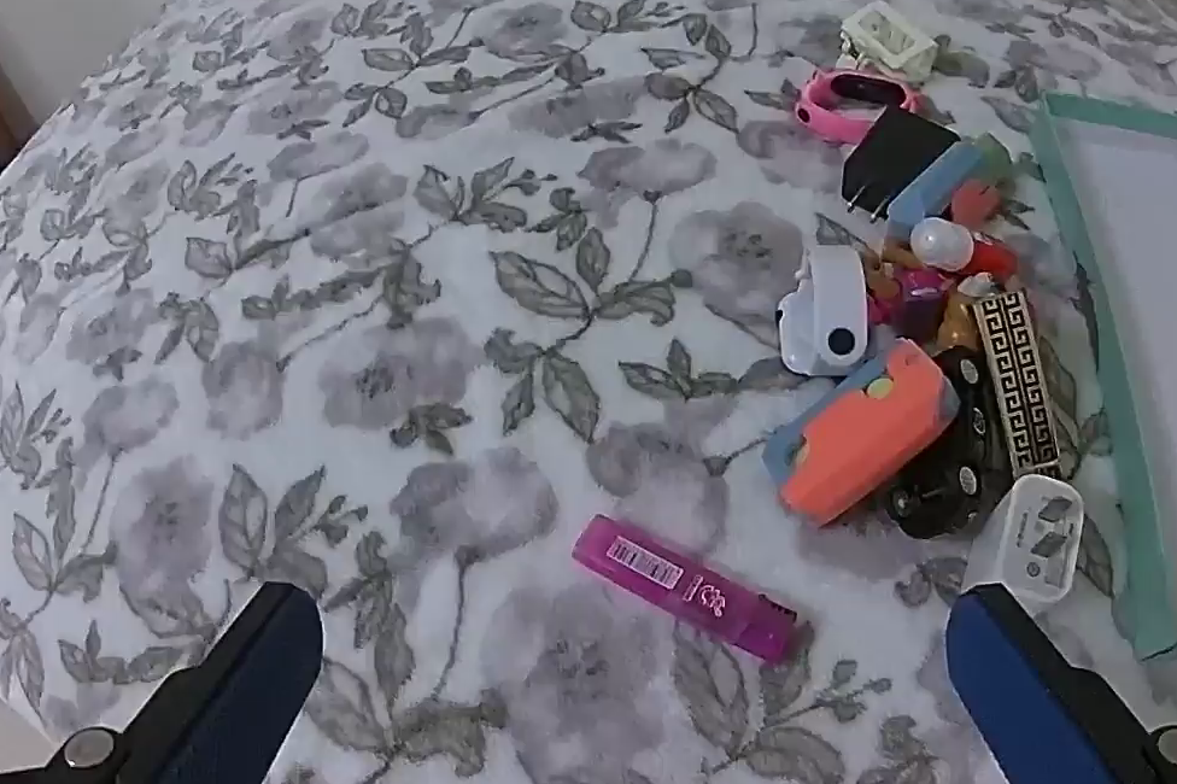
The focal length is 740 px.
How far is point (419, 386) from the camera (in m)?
0.310
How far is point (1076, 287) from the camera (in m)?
0.302
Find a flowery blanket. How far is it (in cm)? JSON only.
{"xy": [402, 264], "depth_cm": 34.9}
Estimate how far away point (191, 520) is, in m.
0.284
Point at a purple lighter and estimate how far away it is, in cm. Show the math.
Pixel: (622, 553)
Endpoints: (583, 533), (791, 644)
Size in pixels = sqrt((791 - 583)^2 + (644 - 533)^2) = 236 px
Physical size: about 8.1 cm
Distance from the camera = focal length * physical size / size in pixels = 740 * 8.1 / 236 = 25.4 cm
